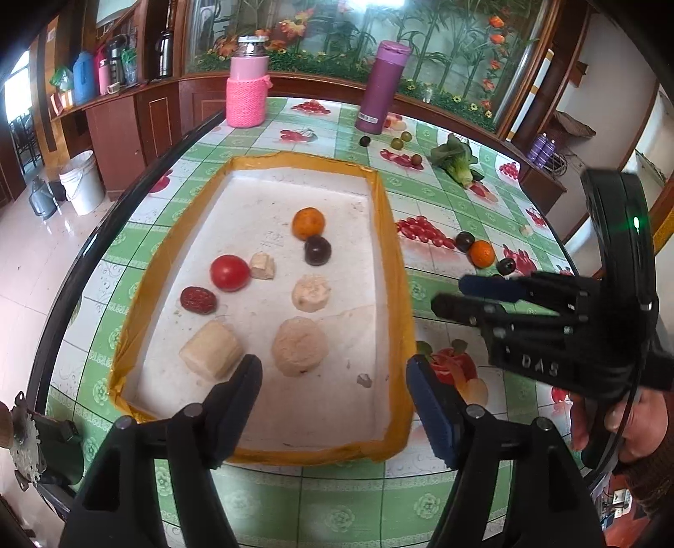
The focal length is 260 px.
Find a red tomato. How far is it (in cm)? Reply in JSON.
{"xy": [230, 272], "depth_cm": 18.9}
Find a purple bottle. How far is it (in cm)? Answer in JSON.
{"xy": [380, 75], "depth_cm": 37.0}
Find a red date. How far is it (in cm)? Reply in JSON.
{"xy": [195, 299], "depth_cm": 17.5}
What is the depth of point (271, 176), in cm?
29.5
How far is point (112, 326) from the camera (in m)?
0.159
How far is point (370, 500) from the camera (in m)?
0.134
